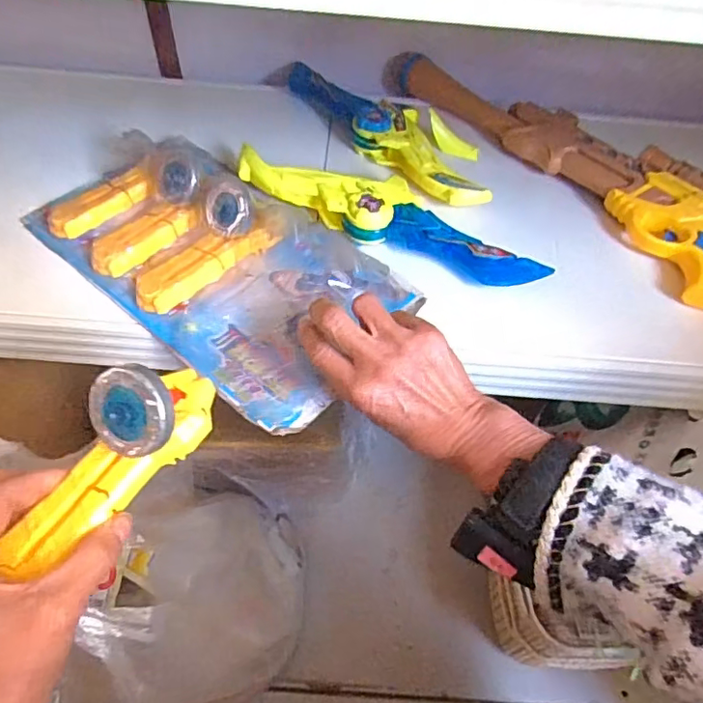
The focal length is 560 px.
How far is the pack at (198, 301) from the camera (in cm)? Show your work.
Edge pixels: (66, 193), (321, 414)
Physical size ≈ 28.6 cm
Apparent size = √((321 - 66)² + (414 - 193)²) = 337 px
Depth = focal length × physical size / apparent size = 560 × 28.6 / 337 = 47.5 cm
